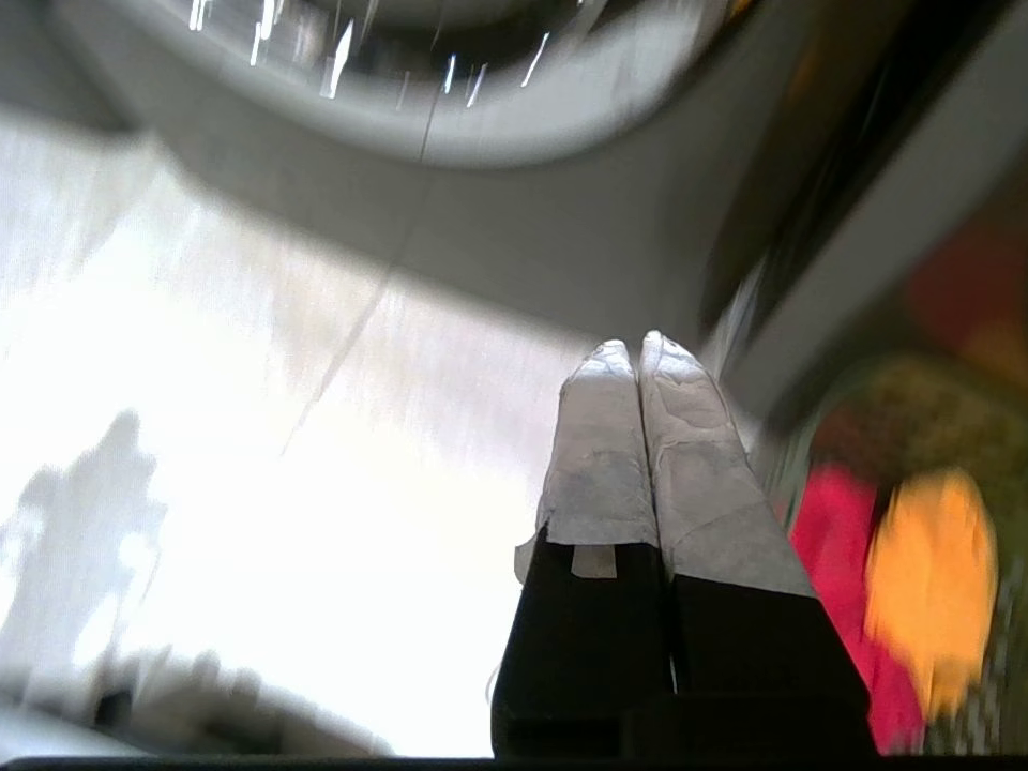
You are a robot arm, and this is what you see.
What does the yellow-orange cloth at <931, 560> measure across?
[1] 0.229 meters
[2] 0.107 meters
2
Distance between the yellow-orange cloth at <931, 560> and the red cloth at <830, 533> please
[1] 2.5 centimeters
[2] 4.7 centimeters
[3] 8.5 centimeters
3
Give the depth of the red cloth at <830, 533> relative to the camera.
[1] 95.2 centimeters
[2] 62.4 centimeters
2
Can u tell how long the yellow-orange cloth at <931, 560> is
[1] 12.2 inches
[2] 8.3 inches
2
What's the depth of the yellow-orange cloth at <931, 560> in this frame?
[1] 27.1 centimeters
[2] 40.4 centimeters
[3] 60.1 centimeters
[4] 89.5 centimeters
3
